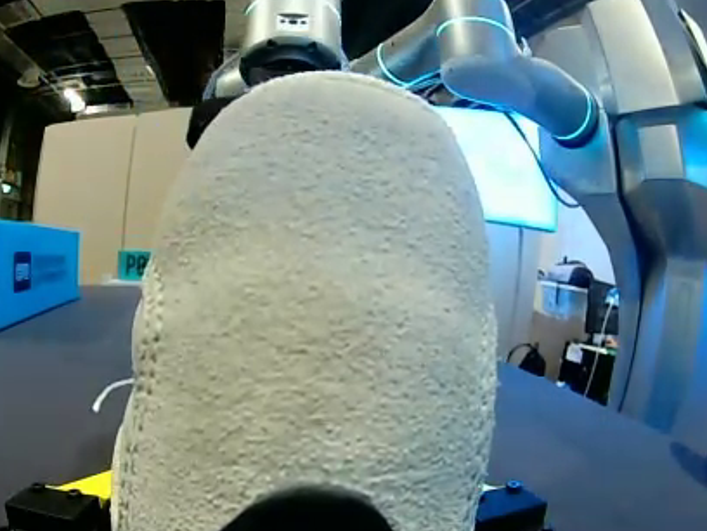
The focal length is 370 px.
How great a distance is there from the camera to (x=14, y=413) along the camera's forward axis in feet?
0.44

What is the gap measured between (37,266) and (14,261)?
0.08 meters

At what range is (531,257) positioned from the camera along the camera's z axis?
2780mm

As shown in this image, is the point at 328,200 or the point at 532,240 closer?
the point at 328,200

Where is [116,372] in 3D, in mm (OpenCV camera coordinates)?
(-191, 82, 243)

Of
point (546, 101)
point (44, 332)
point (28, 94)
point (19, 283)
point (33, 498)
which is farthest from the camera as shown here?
point (28, 94)

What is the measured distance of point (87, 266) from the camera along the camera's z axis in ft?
6.61

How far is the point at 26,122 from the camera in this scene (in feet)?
12.67

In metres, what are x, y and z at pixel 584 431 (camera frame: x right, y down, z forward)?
(0.197, 0.119, 0.234)

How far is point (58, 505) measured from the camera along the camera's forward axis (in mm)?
44

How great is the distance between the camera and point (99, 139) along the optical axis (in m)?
2.04

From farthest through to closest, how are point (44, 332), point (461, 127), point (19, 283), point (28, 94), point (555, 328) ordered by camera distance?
point (28, 94) > point (555, 328) > point (461, 127) > point (19, 283) > point (44, 332)

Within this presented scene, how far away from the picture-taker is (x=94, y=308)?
1.684 ft

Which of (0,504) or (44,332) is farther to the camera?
(44,332)

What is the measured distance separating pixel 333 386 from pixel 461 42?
53.3cm

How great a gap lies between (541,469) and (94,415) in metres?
0.27

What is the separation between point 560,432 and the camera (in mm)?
228

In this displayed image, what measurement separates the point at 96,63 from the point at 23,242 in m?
5.91

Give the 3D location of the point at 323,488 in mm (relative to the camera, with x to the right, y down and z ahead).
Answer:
(-3, 29, 41)

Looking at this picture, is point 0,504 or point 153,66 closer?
point 0,504

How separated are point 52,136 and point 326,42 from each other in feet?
9.34

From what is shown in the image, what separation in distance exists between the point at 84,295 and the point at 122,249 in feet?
5.71

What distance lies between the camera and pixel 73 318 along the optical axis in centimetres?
40.6
